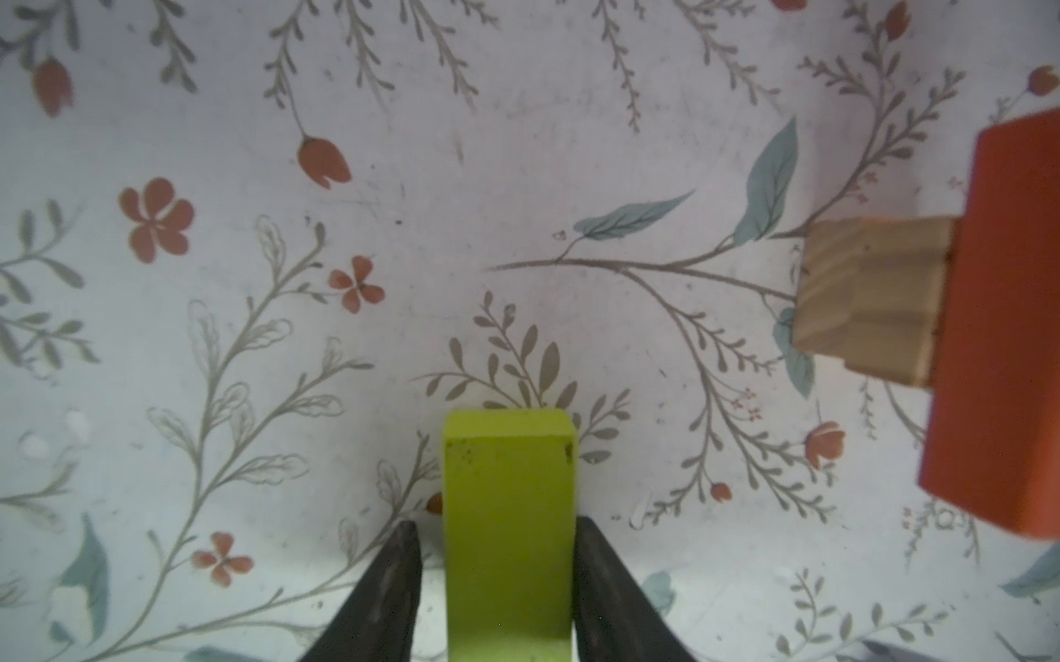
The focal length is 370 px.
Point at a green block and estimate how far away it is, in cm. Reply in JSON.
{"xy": [509, 497], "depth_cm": 8.2}
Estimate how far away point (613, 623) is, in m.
0.064
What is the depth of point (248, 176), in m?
0.084
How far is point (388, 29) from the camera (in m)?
0.081
